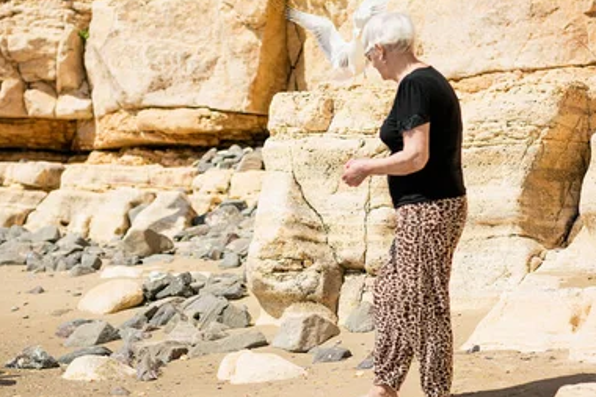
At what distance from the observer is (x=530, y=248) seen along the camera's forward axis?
6.46 meters

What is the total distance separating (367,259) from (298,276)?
507 millimetres

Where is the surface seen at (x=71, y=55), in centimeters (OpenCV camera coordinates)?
(-384, -242, 1587)

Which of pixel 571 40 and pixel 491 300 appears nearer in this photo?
pixel 491 300

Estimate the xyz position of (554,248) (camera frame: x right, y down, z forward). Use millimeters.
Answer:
(1775, 349, 6620)

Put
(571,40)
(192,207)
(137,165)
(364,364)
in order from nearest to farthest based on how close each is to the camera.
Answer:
(364,364) → (571,40) → (192,207) → (137,165)

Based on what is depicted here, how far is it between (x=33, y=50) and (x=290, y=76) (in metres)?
4.64

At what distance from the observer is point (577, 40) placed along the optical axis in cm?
951

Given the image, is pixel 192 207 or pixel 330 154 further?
pixel 192 207

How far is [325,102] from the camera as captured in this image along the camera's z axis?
7.23 metres

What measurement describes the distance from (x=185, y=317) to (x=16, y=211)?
8166 millimetres

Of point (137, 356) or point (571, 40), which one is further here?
point (571, 40)

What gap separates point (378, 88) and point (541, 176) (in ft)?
4.52

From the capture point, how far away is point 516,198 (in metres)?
6.53

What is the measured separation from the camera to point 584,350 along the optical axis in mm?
4862

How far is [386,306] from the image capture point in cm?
395

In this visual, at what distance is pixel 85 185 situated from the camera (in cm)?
1476

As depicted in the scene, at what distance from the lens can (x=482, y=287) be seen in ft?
21.1

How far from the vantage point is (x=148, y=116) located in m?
14.8

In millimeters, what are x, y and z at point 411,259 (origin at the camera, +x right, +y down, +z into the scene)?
(453, 244, 3782)

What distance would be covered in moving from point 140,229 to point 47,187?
5.03 metres

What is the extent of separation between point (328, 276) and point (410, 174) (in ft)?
10.1

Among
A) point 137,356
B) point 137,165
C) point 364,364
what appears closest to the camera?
point 364,364
